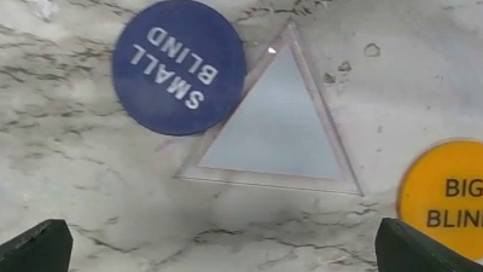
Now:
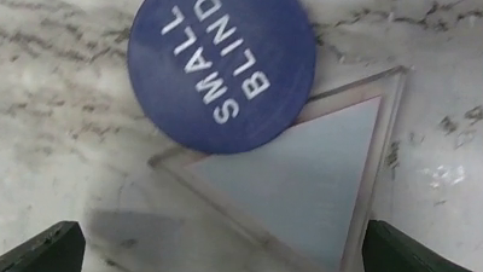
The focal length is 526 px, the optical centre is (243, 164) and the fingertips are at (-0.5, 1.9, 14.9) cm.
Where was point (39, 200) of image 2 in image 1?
[32, 199]
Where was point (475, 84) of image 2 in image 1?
[338, 46]
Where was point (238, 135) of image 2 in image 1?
[209, 112]
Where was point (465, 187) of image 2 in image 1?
[354, 122]
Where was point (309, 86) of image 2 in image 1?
[244, 62]
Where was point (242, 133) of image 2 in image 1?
[211, 109]
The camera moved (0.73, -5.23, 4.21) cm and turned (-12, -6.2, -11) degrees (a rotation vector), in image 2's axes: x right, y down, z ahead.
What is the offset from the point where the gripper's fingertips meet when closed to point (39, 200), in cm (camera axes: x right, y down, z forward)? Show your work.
Same point in image 1: (32, 199)
Lens distortion: small
Without the rotation = (32, 199) rotated by (12, 6.2, 11) degrees = (100, 55)
Parallax in y = 55 - 200 = -145 px
Pixels from centre = 55 - 164 = -109 px
Depth = (focal length * move down - pixels from centre * move ahead) / parallax = (526 * (-5.23) - (-109) * 4.21) / (-145) = (-2750.98 - (-458.89)) / (-145) = -2292.09 / (-145) = 15.8 cm
Right of the camera = (x - centre x) * depth / focal length = (39 - 243) * 15.8 / 526 = -6.1 cm
Down from the camera = (y - centre y) * depth / focal length = (200 - 164) * 15.8 / 526 = 1.1 cm
From the fingertips = (right, down, depth) - fingertips = (-6.1, 1.1, 15.8) - (-0.5, 1.9, 14.9) = (-5.6, -0.8, 0.9) cm
Would closing now pinch that exact spot? no
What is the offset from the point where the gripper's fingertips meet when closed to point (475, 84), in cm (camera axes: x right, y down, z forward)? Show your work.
Same point in image 1: (338, 46)
Lens distortion: small
Without the rotation = (338, 46) rotated by (12, 6.2, 11) degrees = (441, -53)
Parallax in y = -53 - 84 = -137 px
Pixels from centre = -53 - 164 = -217 px
Depth = (focal length * move down - pixels from centre * move ahead) / parallax = (526 * (-5.23) - (-217) * 4.21) / (-137) = (-2750.98 - (-913.57)) / (-137) = -1837.41 / (-137) = 13.4 cm
Right of the camera = (x - centre x) * depth / focal length = (475 - 243) * 13.4 / 526 = 5.9 cm
Down from the camera = (y - centre y) * depth / focal length = (84 - 164) * 13.4 / 526 = -2.0 cm
From the fingertips = (right, down, depth) - fingertips = (5.9, -2.0, 13.4) - (-0.5, 1.9, 14.9) = (6.4, -3.9, -1.5) cm
Would closing now pinch that exact spot? no
